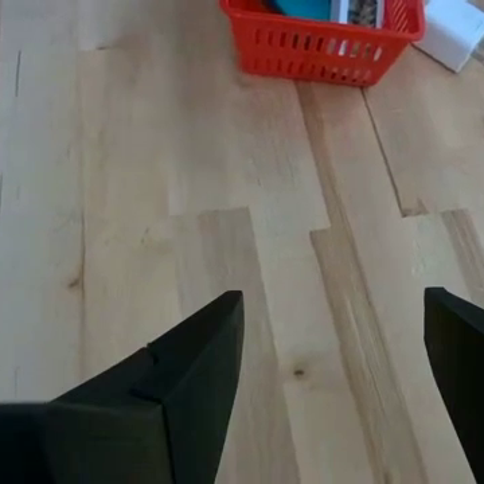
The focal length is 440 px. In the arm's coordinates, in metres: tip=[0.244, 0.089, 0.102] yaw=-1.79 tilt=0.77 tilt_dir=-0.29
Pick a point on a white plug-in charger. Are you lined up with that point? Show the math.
White plug-in charger: at (460, 24)
Going straight down, the gripper lands at: (304, 370)
Offset right in the image ≈ 0.102 m
Offset up in the image ≈ 0.222 m
Image right, in the arm's axes = (cos(yaw), sin(yaw)) = (cos(-1.79), sin(-1.79)) = (-0.217, -0.976)
Image up, in the arm's axes = (-sin(yaw), cos(yaw)) = (0.976, -0.217)
Move = offset right × image right + offset up × image up = 0.102 × (-0.217, -0.976) + 0.222 × (0.976, -0.217) = (0.195, -0.148) m
Target = tip + move = (0.244, 0.089) + (0.195, -0.148) = (0.439, -0.059) m
Distance to move = √(0.195² + (-0.148)²) = 0.245 m
Lined up (within 0.02 m)? 0.245 ≥ 0.02, so no
